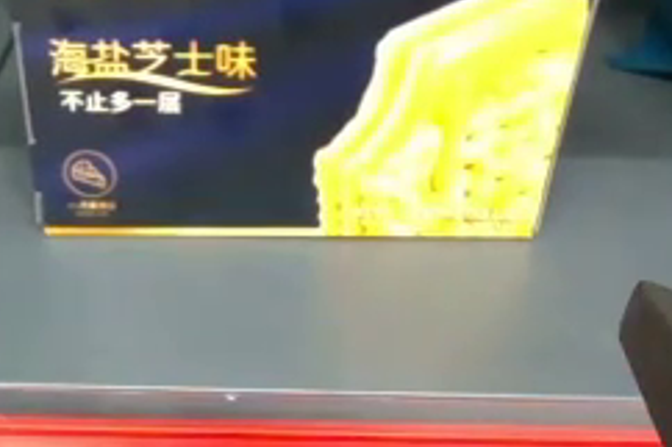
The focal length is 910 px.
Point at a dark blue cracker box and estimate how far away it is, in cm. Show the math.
Pixel: (298, 29)
Edges: (16, 48), (580, 52)
Span in the image = sqrt((580 - 16)**2 + (52 - 48)**2) = 564 px
Physical span ~ 16.5 cm
Depth = focal length * physical span / span in the image = 910 * 16.5 / 564 = 26.6 cm
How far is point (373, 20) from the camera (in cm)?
26.1
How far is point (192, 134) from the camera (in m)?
0.281
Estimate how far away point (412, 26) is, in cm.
26.1
